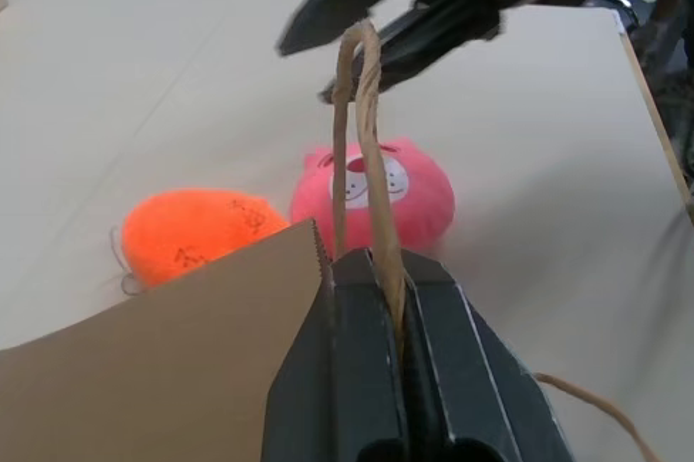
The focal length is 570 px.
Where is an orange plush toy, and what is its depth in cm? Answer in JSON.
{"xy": [178, 232], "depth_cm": 30.9}
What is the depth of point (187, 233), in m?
0.309
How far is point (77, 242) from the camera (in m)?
0.386
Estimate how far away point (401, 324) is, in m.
0.072
